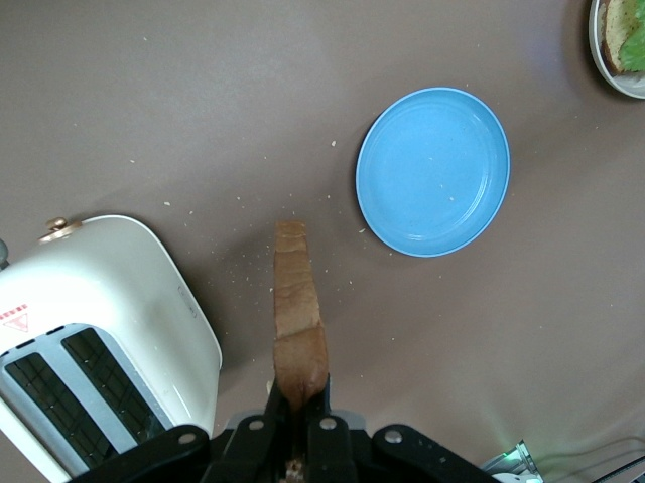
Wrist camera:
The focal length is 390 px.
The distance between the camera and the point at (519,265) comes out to 0.550 metres.
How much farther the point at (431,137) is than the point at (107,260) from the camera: 0.162 metres.
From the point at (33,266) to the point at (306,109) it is 0.295 metres.
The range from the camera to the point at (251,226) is 0.452 metres.
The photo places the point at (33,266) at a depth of 0.272 metres.
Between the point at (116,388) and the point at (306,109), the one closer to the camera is the point at (116,388).
